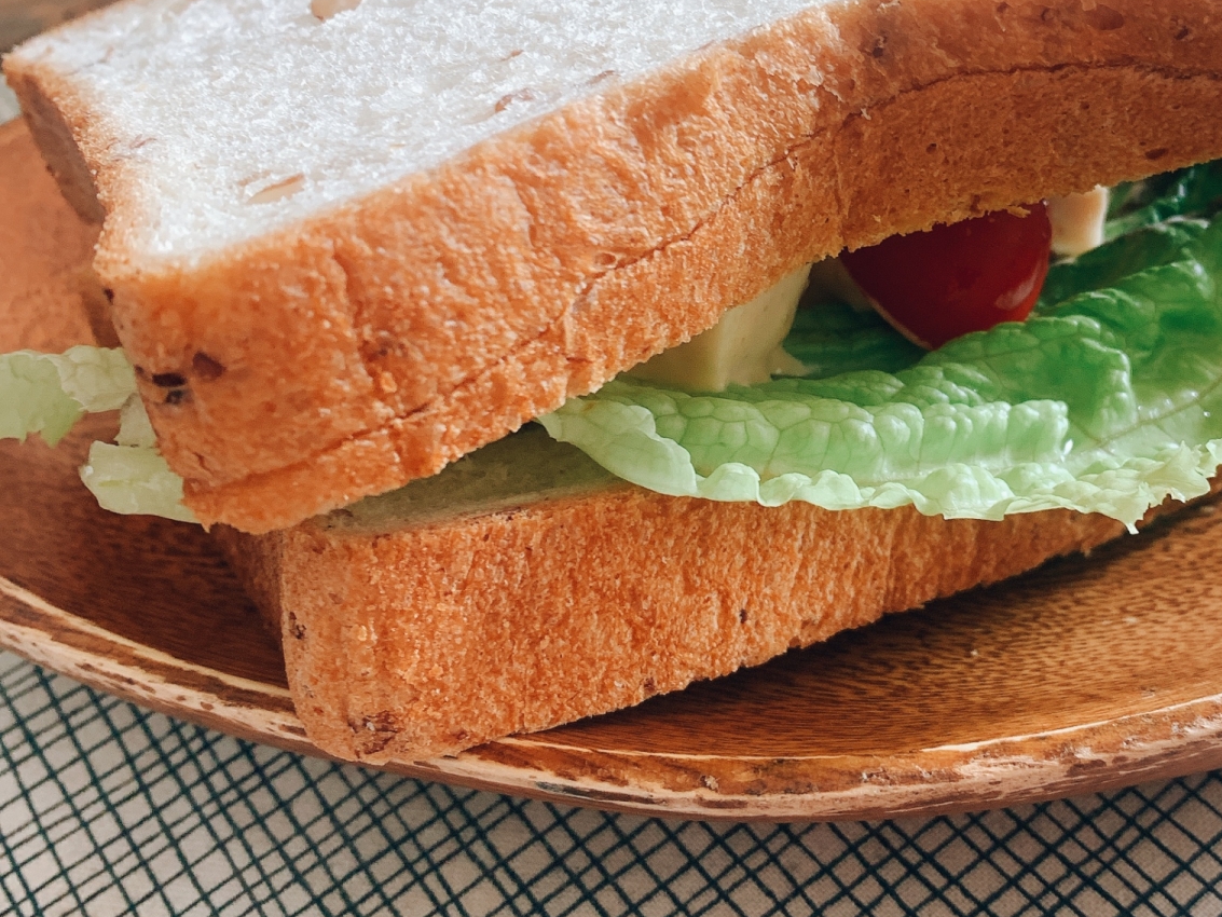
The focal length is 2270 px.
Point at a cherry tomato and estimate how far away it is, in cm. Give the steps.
Position in the image: (956, 273)
Edge pixels: (865, 292), (1048, 254)
Apparent size = sqrt((1048 - 865)^2 + (292 - 254)^2) = 187 px
True size ≈ 2.3 cm
Depth = focal length * true size / apparent size = 2270 * 2.3 / 187 = 27.9 cm
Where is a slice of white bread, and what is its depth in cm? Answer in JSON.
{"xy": [585, 594], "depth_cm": 23.9}
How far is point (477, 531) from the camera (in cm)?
23.6
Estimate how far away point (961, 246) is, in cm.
27.3
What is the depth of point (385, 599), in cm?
23.2
